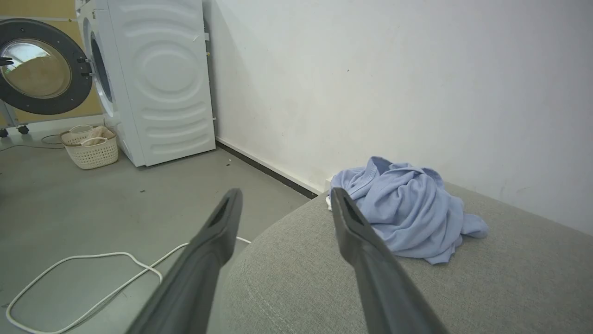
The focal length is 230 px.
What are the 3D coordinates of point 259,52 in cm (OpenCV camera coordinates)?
(-16.9, -51.5, 107.1)

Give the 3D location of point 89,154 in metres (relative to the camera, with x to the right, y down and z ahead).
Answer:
(-1.172, -0.043, 1.264)

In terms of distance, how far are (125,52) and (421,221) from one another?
1.357 m

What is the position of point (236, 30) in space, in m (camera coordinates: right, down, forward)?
(-0.295, -0.660, 1.137)

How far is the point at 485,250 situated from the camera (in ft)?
1.034

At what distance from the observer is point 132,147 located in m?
1.217

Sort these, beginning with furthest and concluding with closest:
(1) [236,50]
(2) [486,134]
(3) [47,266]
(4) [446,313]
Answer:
(1) [236,50], (3) [47,266], (2) [486,134], (4) [446,313]

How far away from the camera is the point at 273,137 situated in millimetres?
1195

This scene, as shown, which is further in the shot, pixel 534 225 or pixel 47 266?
pixel 47 266

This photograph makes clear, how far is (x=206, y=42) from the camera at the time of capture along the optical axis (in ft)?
4.309

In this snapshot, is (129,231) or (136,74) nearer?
(129,231)

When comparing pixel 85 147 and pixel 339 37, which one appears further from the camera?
pixel 85 147

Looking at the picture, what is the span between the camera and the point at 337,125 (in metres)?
0.882

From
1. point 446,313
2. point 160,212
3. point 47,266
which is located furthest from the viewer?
point 160,212

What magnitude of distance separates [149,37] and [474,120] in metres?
1.378

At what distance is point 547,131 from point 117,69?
1.557 metres

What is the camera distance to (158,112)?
1244mm

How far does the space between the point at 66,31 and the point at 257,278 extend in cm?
197.5

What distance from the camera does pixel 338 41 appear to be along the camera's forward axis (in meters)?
0.768

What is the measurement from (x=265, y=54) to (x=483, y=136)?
0.890 m

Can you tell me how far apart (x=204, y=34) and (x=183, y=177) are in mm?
817

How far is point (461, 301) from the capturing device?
0.829 ft

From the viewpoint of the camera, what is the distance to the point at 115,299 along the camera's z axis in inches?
25.70
